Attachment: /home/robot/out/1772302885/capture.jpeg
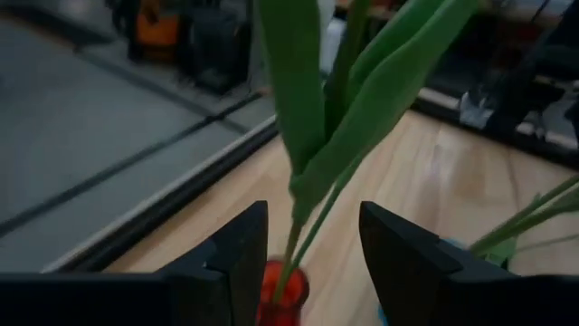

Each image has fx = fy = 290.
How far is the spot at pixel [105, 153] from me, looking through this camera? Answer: roughly 160.6 centimetres
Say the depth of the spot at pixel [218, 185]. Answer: roughly 38.5 centimetres
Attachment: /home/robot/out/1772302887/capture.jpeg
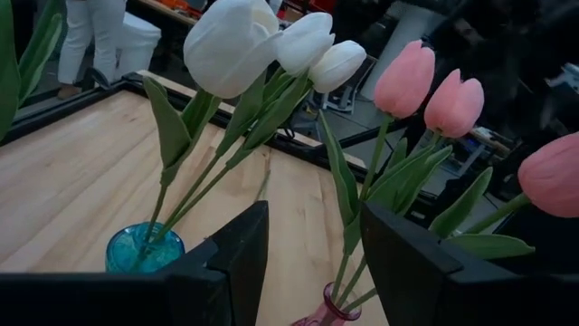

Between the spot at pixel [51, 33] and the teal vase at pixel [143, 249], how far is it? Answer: roughly 18.4 centimetres
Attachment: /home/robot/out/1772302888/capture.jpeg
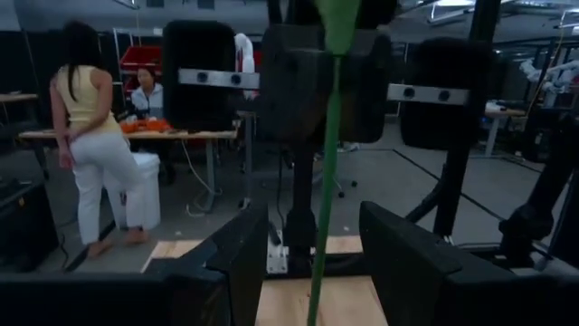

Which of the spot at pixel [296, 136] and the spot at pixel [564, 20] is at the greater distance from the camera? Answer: the spot at pixel [564, 20]
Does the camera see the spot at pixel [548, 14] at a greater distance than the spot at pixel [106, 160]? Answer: yes
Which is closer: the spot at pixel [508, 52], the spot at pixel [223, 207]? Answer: the spot at pixel [223, 207]
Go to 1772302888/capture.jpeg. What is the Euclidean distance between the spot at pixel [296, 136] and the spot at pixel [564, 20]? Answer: roughly 665.9 centimetres
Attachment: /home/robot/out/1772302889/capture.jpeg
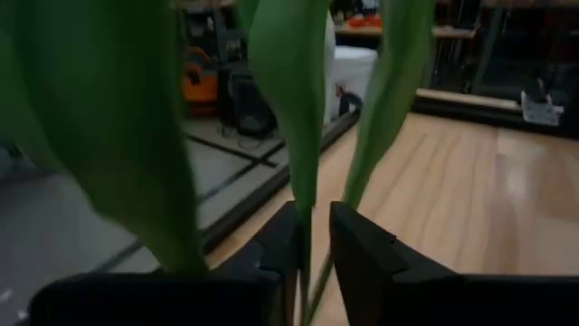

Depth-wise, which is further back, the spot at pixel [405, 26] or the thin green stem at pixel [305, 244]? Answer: the thin green stem at pixel [305, 244]
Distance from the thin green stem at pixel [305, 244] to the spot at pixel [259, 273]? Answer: roughly 3.9 centimetres
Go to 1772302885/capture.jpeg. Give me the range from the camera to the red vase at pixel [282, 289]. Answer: roughly 17.4 centimetres
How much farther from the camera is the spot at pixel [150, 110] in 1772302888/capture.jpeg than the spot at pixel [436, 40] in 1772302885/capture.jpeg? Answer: 285.3 centimetres
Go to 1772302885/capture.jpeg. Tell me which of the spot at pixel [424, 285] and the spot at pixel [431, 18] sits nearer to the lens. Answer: the spot at pixel [424, 285]
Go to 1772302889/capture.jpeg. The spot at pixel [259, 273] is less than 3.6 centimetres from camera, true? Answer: no
